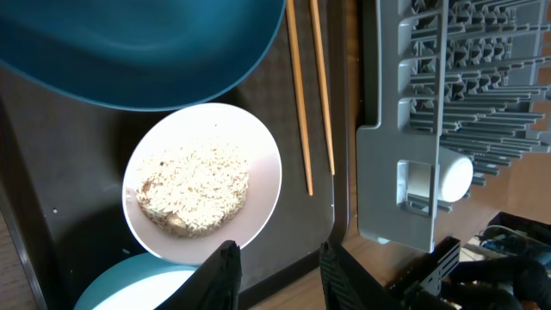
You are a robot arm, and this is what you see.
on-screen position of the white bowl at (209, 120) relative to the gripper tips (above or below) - above
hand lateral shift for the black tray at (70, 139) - left 14 cm
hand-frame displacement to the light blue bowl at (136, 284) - left 8 cm, down 7 cm, forward 5 cm
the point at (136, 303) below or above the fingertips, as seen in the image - below
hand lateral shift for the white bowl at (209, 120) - left 5 cm
